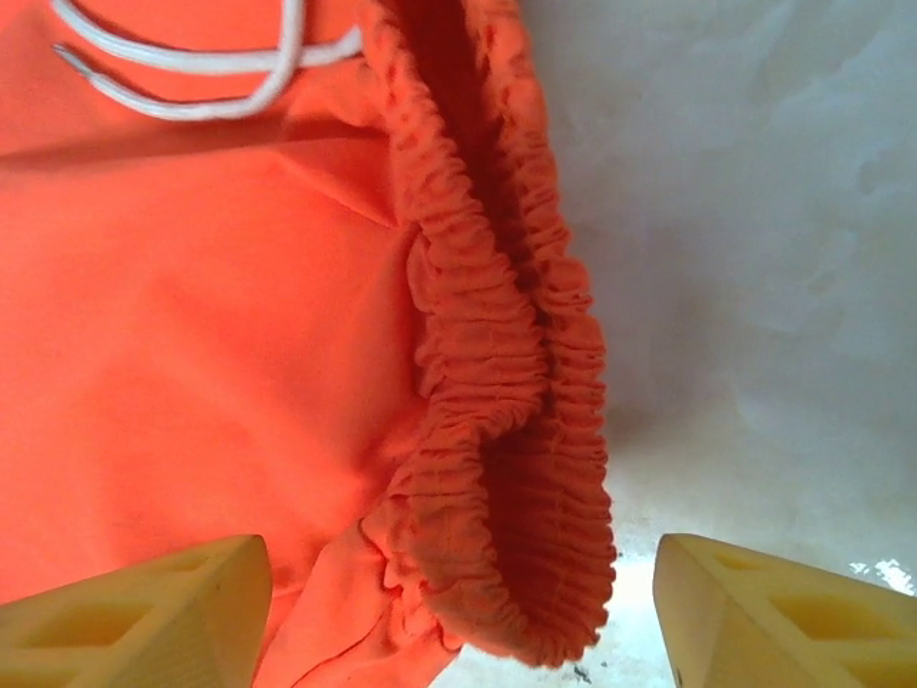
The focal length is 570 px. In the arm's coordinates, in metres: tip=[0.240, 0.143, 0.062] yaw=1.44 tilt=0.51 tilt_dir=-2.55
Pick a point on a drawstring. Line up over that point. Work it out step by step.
Drawstring: at (281, 63)
Where the gripper would land: (468, 555)
Gap right in the picture ≈ -0.064 m
Gap up in the picture ≈ 0.107 m
Picture right, in the arm's axes = (cos(yaw), sin(yaw)) = (cos(1.44), sin(1.44)) = (0.130, 0.991)
Picture up, in the arm's axes = (-sin(yaw), cos(yaw)) = (-0.991, 0.130)
Move = gap right × picture right + gap up × picture up = -0.064 × (0.130, 0.991) + 0.107 × (-0.991, 0.130) = (-0.114, -0.050) m
Target = tip + move = (0.240, 0.143) + (-0.114, -0.050) = (0.126, 0.093) m
Length of the move = √((-0.114)² + (-0.050)²) = 0.124 m
Lined up already (within 0.02 m)? 0.124 ≥ 0.02, so no
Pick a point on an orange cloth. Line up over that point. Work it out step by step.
Orange cloth: at (297, 326)
Where the gripper would land: (468, 555)
Gap right in the picture ≈ -0.064 m
Gap up in the picture ≈ 0.038 m
Picture right, in the arm's axes = (cos(yaw), sin(yaw)) = (cos(1.44), sin(1.44)) = (0.130, 0.991)
Picture up, in the arm's axes = (-sin(yaw), cos(yaw)) = (-0.991, 0.130)
Move = gap right × picture right + gap up × picture up = -0.064 × (0.130, 0.991) + 0.038 × (-0.991, 0.130) = (-0.046, -0.058) m
Target = tip + move = (0.240, 0.143) + (-0.046, -0.058) = (0.194, 0.085) m
Length of the move = √((-0.046)² + (-0.058)²) = 0.074 m
Lined up already (within 0.02 m)? 0.074 ≥ 0.02, so no
